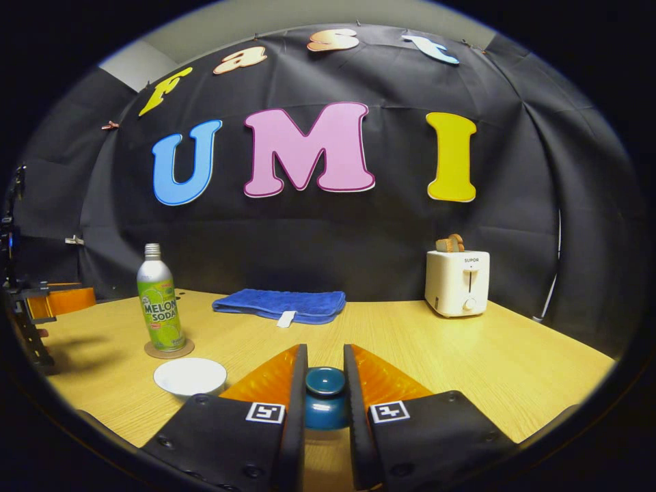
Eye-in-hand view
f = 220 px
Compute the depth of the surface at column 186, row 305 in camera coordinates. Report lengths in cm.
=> Approx. 59.9 cm.
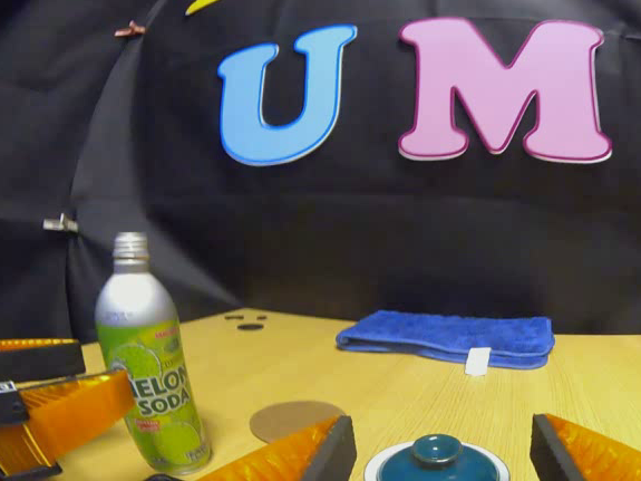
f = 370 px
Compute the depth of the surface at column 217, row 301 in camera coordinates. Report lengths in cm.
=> Approx. 93.5 cm.
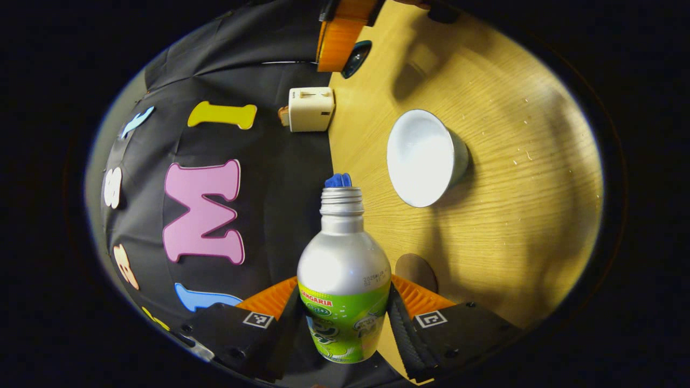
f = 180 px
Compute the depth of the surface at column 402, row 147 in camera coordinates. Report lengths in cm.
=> Approx. 15.7 cm.
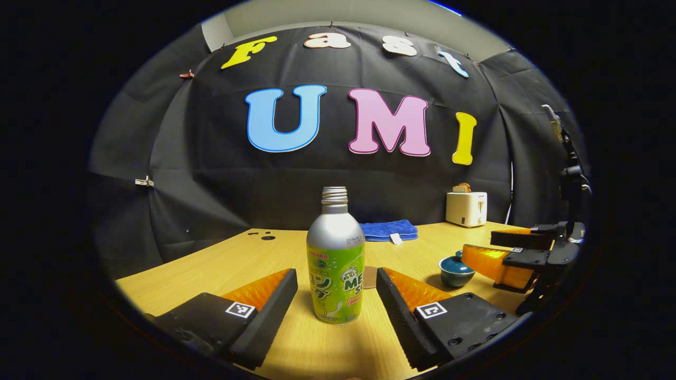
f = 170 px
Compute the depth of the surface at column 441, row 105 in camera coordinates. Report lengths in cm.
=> Approx. 61.3 cm.
